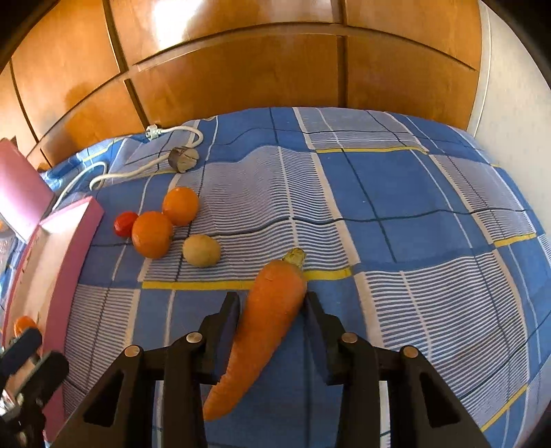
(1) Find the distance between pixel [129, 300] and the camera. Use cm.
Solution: 14.1 cm
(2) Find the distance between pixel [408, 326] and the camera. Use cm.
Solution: 10.6 cm
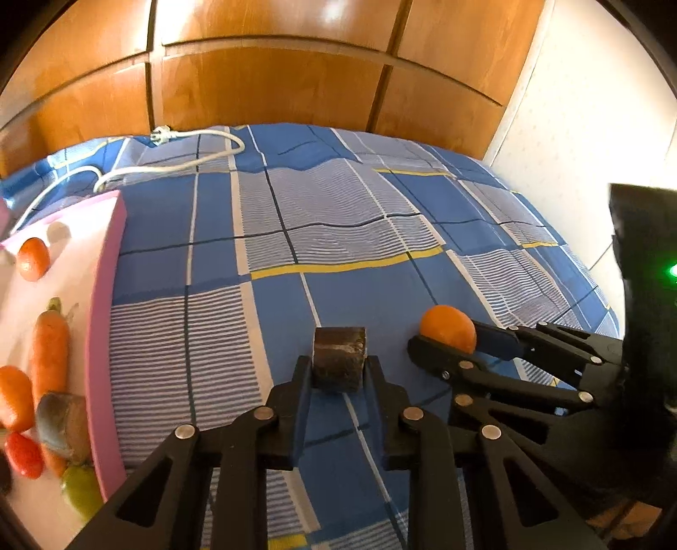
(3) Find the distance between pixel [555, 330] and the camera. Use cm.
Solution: 12.0 cm
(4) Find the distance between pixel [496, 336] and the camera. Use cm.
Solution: 13.6 cm
